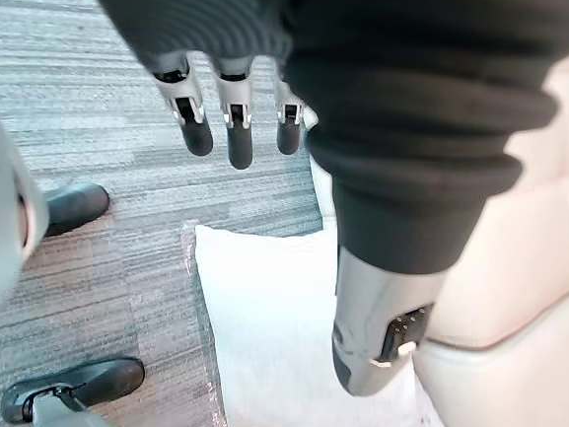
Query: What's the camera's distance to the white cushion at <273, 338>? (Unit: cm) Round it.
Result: 46
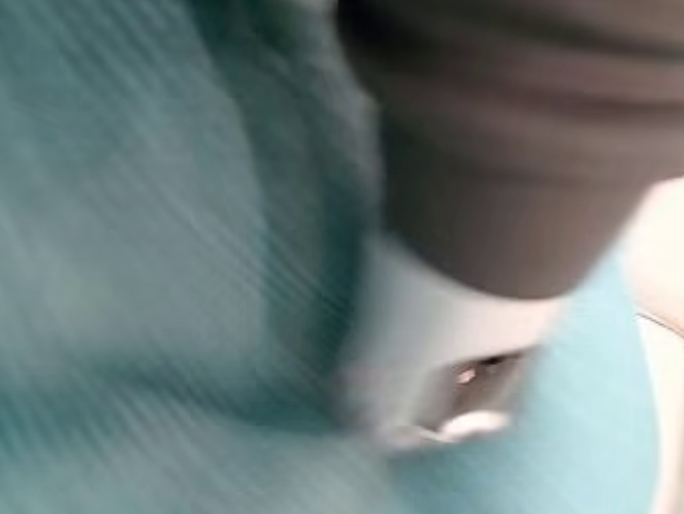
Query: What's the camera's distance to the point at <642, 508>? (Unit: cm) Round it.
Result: 14
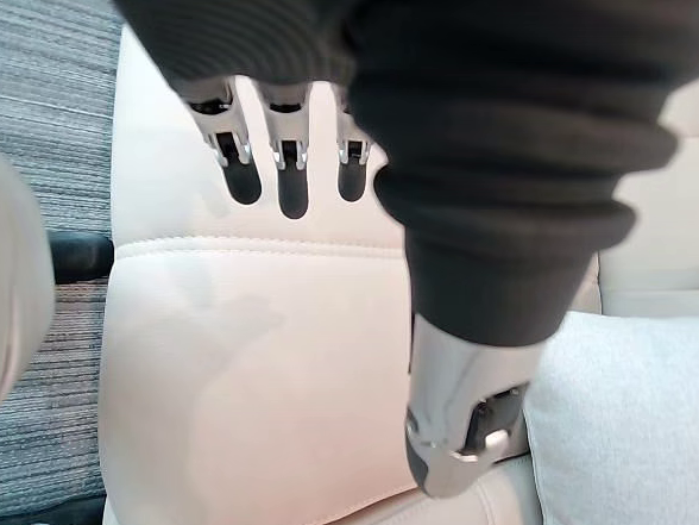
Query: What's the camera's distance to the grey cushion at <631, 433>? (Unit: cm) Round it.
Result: 31
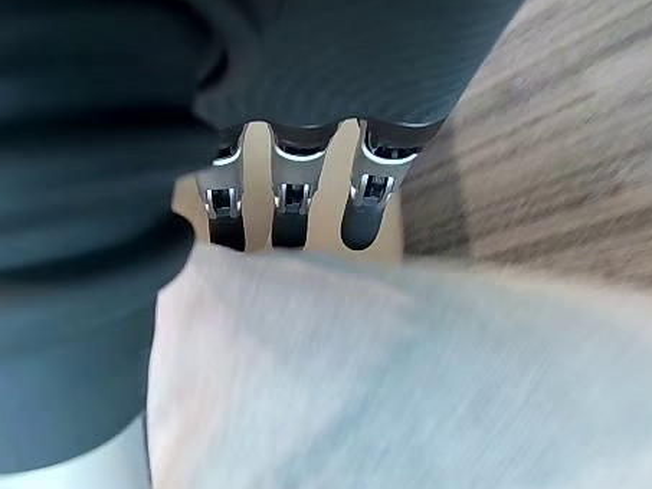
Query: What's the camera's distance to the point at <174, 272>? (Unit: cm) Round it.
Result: 6
